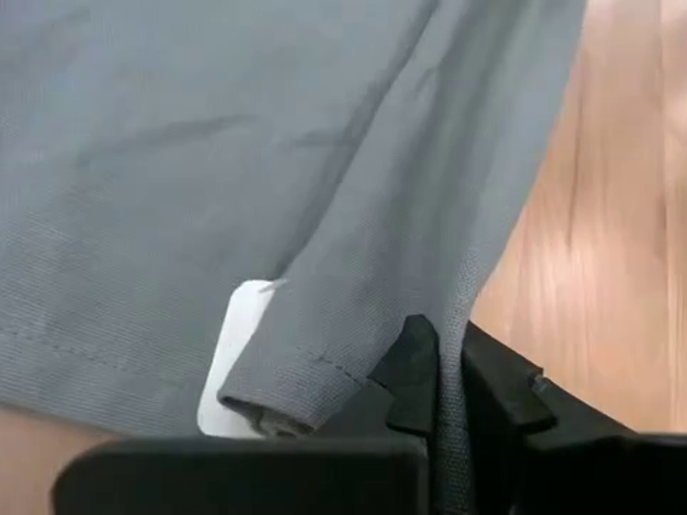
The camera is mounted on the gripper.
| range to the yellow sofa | Yellow sofa not visible |
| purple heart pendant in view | No |
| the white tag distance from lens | 12 centimetres |
